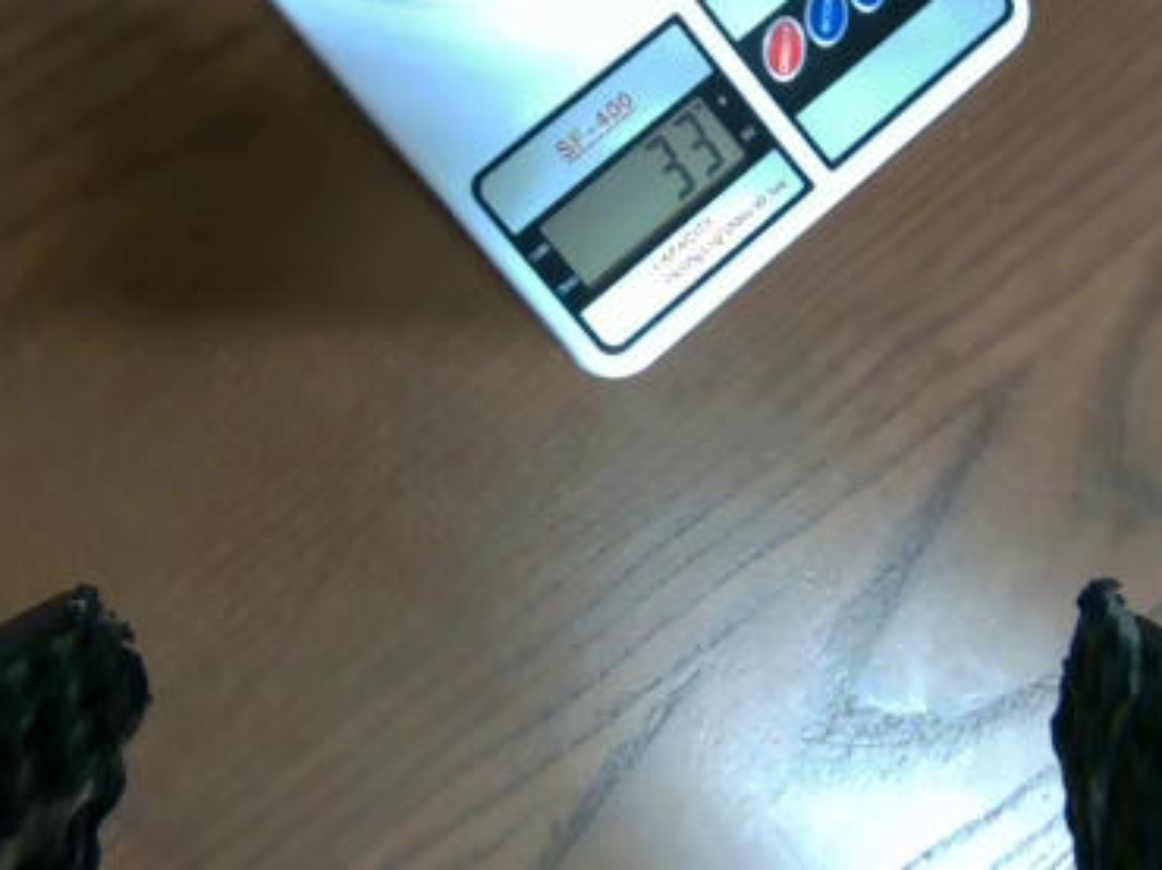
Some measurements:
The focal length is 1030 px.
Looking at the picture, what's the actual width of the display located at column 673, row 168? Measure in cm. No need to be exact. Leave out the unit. 2
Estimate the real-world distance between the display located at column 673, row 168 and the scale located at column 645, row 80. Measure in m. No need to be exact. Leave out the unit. 0.02
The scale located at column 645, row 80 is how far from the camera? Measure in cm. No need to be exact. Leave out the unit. 25
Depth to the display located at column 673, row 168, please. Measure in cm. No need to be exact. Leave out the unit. 25
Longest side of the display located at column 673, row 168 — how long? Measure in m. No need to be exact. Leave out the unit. 0.05
